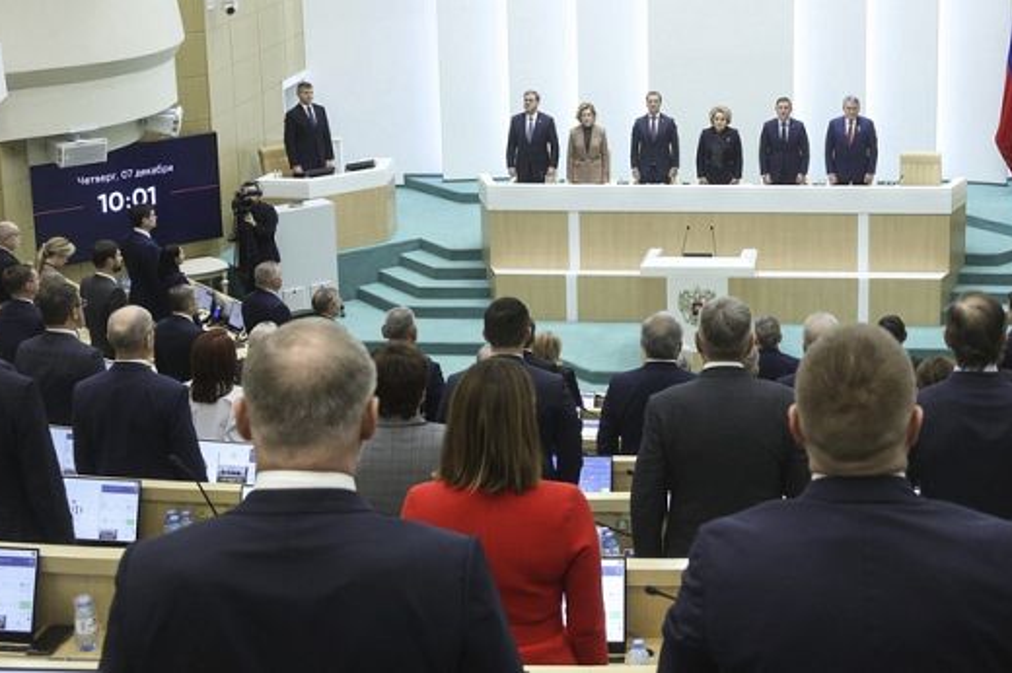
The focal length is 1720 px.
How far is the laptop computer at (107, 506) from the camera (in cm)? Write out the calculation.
Edges: (66, 498), (141, 498)
True size ~ 26.2 cm
Apparent size = 141 - 66 = 75 px
Depth = focal length * true size / apparent size = 1720 * 26.2 / 75 = 600.9 cm
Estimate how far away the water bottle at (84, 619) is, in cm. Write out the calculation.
Edges: (86, 593), (86, 652)
True size ~ 18.2 cm
Apparent size = 652 - 593 = 59 px
Depth = focal length * true size / apparent size = 1720 * 18.2 / 59 = 530.6 cm
